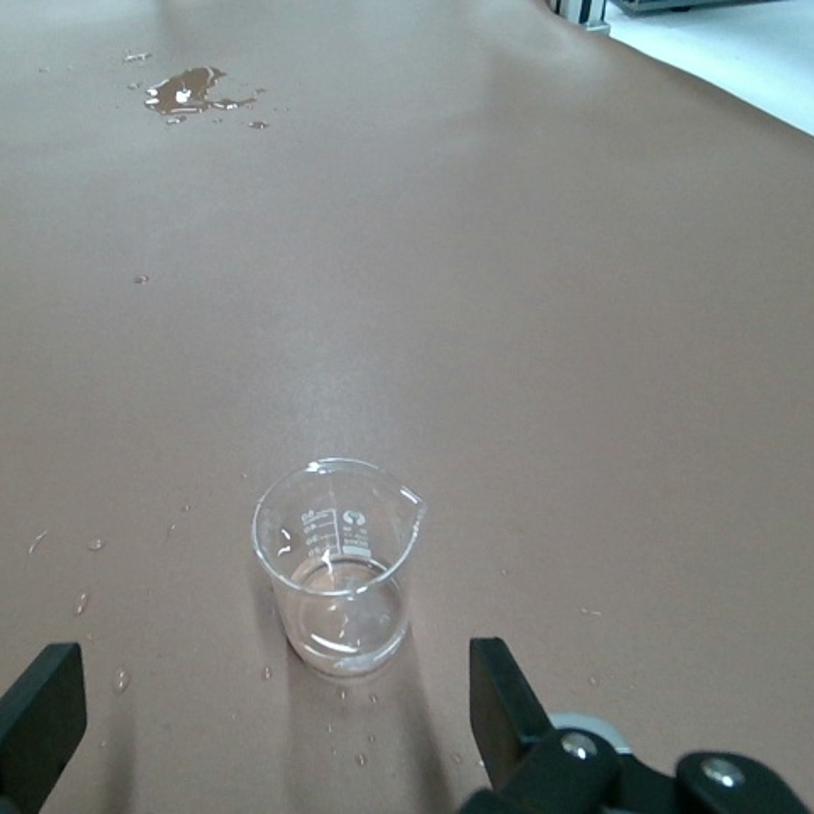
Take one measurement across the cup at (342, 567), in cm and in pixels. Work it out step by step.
Physical size ≈ 5.6 cm
Endpoints: (258, 555), (404, 576)
Apparent size = √((404 − 258)² + (576 − 555)²) = 148 px
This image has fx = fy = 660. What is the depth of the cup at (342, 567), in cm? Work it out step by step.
Depth = focal length × physical size ÷ apparent size = 660 × 5.6 ÷ 148 = 25.0 cm
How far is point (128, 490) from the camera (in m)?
0.292
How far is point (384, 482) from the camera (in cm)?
28.3
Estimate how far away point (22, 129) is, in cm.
61.4
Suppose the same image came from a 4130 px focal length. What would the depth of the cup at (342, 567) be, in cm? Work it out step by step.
Depth = focal length × physical size ÷ apparent size = 4130 × 5.6 ÷ 148 = 156.3 cm
